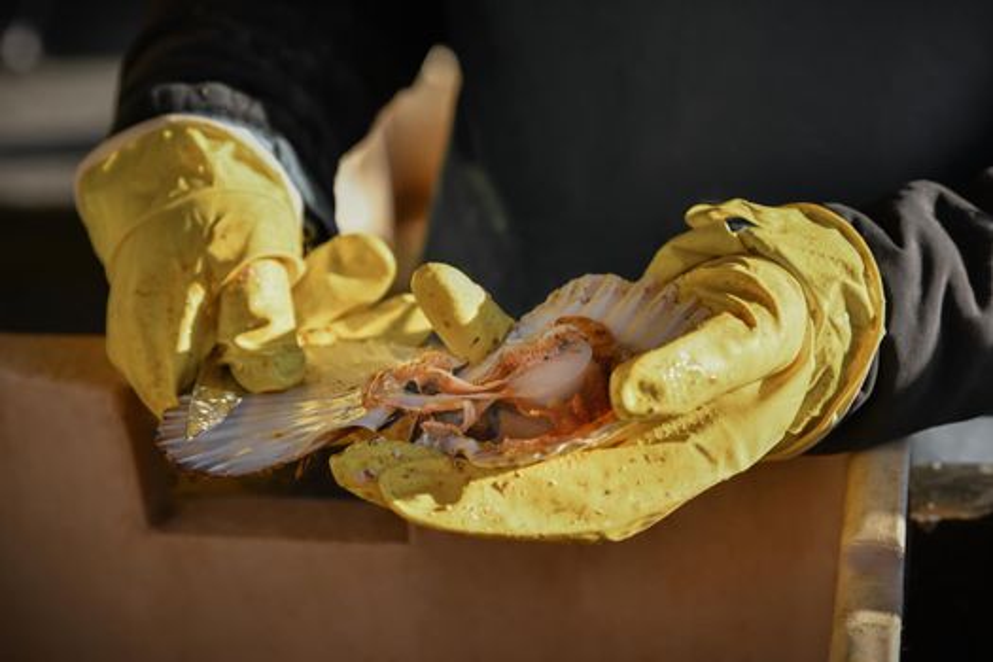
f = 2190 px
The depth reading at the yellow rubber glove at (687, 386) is 739 millimetres.
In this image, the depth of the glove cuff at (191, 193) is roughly 935 millimetres.
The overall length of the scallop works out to 208 millimetres.
